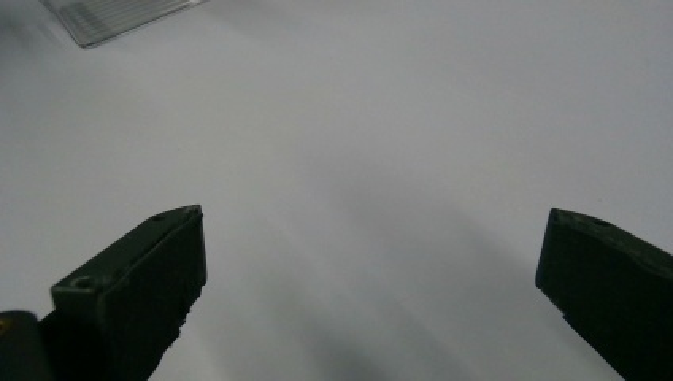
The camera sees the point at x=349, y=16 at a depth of 28.6 centimetres.
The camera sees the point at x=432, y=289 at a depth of 14.2 centimetres.
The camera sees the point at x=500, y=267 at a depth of 14.6 centimetres.
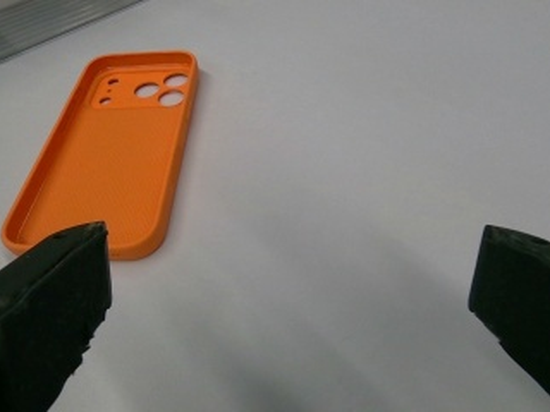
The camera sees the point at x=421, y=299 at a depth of 15.0 centimetres.
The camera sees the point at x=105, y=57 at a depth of 24.8 centimetres.
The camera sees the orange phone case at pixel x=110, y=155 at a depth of 20.2 centimetres.
